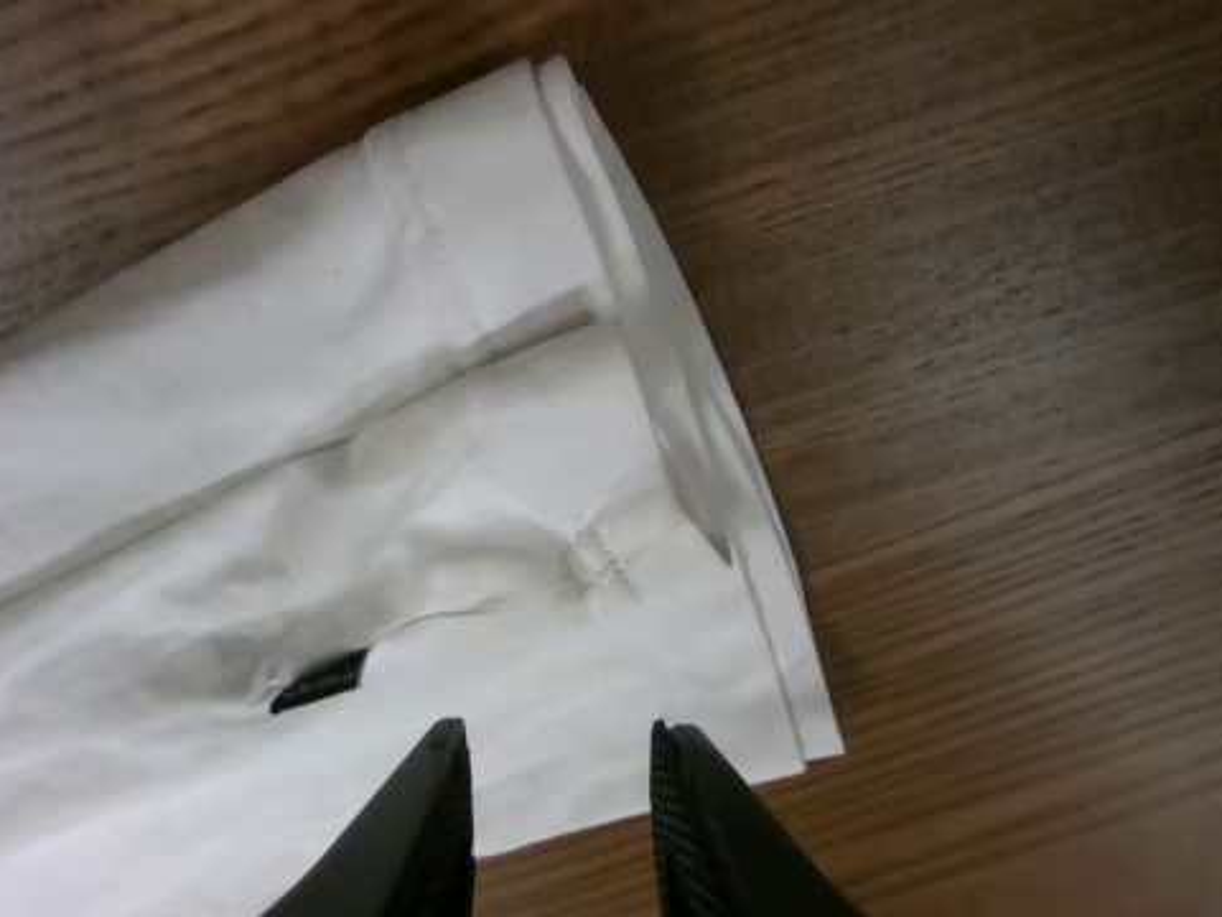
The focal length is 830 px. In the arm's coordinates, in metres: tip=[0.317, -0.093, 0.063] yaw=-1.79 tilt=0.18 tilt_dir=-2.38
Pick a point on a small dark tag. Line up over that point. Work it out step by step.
Small dark tag: at (329, 678)
Where the gripper would land: (528, 460)
Error right in the image ≈ -0.044 m
Error up in the image ≈ -0.055 m
Image right, in the arm's axes = (cos(yaw), sin(yaw)) = (cos(-1.79), sin(-1.79)) = (-0.217, -0.976)
Image up, in the arm's axes = (-sin(yaw), cos(yaw)) = (0.976, -0.217)
Move = error right × image right + error up × image up = -0.044 × (-0.217, -0.976) + (-0.055) × (0.976, -0.217) = (-0.044, 0.055) m
Target = tip + move = (0.317, -0.093) + (-0.044, 0.055) = (0.273, -0.038) m
Length of the move = √((-0.044)² + 0.055²) = 0.070 m
Lined up already (within 0.02 m)? 0.070 ≥ 0.02, so no
